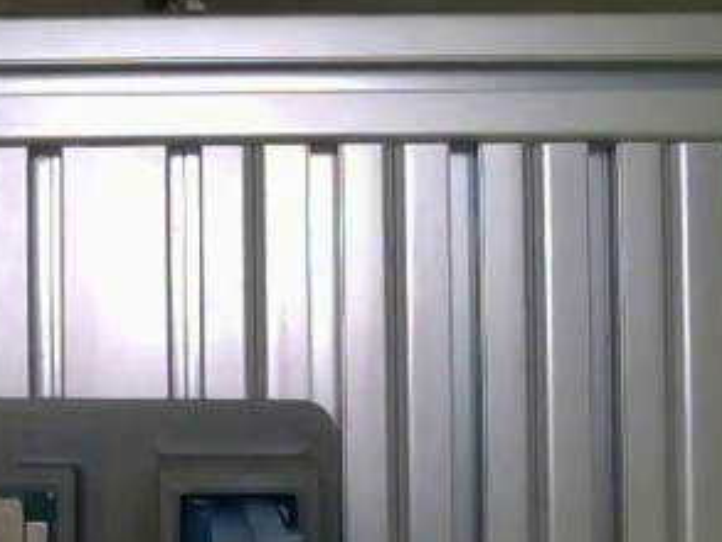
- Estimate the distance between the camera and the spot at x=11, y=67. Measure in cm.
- 26.7 cm
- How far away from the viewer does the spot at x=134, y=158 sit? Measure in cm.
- 27.1 cm
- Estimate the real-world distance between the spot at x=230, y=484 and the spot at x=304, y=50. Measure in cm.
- 12.7 cm
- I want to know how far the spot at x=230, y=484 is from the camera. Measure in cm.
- 22.6 cm
